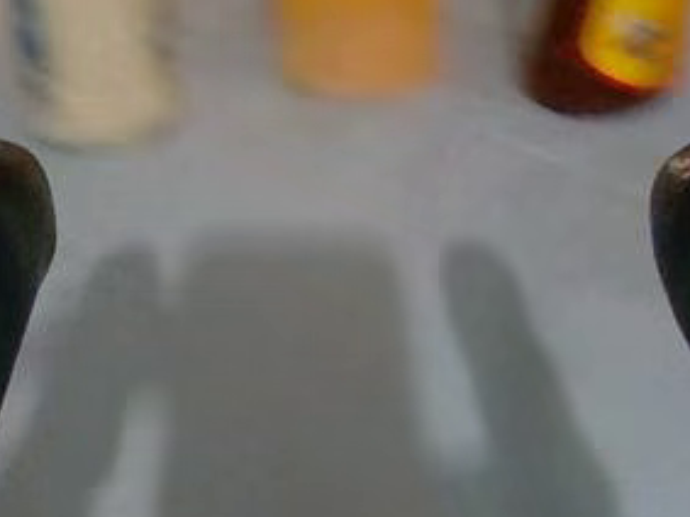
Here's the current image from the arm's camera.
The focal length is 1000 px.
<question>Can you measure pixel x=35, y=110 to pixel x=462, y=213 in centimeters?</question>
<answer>Approximately 13.5 cm.</answer>
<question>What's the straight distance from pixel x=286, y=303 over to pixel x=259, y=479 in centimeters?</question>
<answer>roughly 5.4 cm</answer>
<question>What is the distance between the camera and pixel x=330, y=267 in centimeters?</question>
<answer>Looks like 25.5 cm.</answer>
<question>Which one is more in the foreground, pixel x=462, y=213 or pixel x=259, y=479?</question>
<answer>Pixel x=259, y=479, I think.</answer>
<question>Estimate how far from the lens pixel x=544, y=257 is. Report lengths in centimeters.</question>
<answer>26.0 cm from the camera.</answer>
